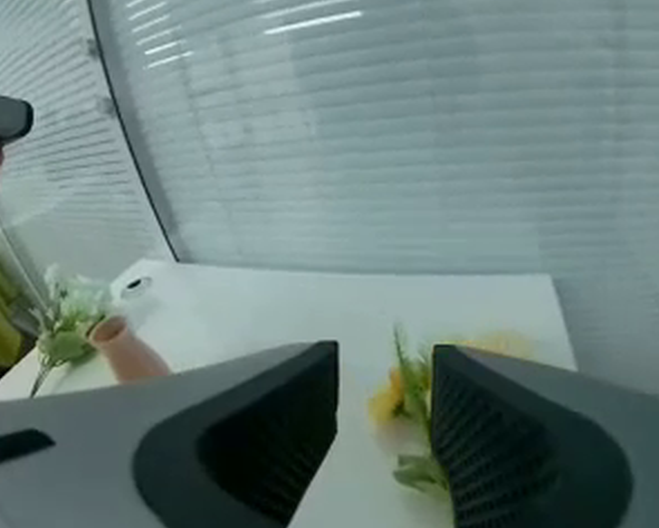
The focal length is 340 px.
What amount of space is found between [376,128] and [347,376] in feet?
1.017

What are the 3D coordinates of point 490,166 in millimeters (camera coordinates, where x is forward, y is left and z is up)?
(385, -204, 120)

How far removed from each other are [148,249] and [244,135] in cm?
41.0

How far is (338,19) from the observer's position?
33.9 centimetres

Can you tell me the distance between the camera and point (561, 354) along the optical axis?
344mm

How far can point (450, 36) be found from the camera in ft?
1.011

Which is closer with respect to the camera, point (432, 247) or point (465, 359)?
point (465, 359)

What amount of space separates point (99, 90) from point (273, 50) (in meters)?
0.379

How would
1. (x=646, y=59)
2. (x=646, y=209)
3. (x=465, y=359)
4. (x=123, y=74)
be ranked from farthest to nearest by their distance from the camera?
(x=123, y=74) → (x=646, y=209) → (x=646, y=59) → (x=465, y=359)

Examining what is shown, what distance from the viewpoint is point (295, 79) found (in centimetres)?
40.5

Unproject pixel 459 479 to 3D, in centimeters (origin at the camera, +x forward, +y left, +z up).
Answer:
(9.3, -3.6, -6.7)

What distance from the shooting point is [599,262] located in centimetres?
40.9

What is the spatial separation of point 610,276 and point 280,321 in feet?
1.665

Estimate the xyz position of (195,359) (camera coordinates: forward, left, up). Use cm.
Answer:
(47.7, 18.7, -13.5)

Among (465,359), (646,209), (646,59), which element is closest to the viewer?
(465,359)

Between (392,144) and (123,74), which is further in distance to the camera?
(123,74)

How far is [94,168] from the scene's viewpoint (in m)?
0.662

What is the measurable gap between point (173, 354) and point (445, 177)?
45.8 cm

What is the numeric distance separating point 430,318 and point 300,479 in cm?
38.4

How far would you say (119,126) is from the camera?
55.3cm

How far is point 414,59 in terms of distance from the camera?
33.8cm

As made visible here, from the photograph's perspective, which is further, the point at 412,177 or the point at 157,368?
the point at 412,177

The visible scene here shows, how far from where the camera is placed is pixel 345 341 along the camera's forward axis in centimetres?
45.3
